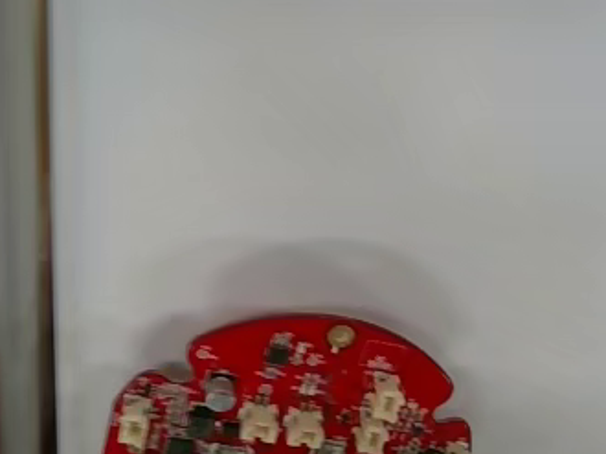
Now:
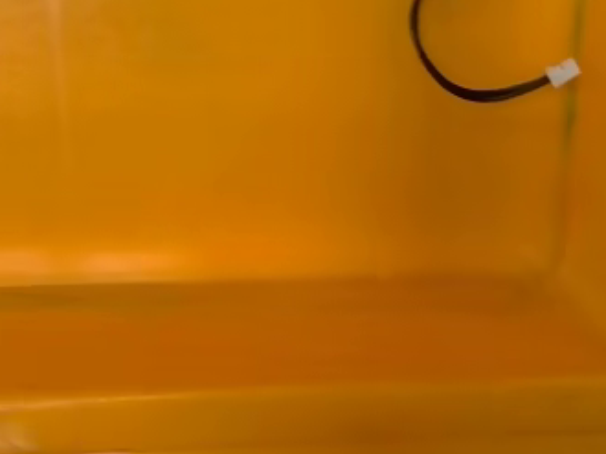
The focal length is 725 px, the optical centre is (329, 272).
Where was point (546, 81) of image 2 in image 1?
out of view
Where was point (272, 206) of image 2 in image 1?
out of view
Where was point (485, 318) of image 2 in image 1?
out of view
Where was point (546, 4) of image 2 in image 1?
out of view
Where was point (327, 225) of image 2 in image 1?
out of view
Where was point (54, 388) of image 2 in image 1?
out of view
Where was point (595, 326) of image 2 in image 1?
out of view
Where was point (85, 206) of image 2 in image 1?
out of view
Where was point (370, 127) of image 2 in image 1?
out of view
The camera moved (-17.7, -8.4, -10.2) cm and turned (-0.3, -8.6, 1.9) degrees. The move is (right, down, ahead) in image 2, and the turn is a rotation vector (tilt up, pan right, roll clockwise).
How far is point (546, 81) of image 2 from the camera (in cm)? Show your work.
Match in image 1: out of view, so can't triangulate
Estimated depth: about 21.8 cm
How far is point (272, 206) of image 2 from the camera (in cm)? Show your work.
Match in image 1: out of view, so can't triangulate
Estimated depth: about 22.3 cm
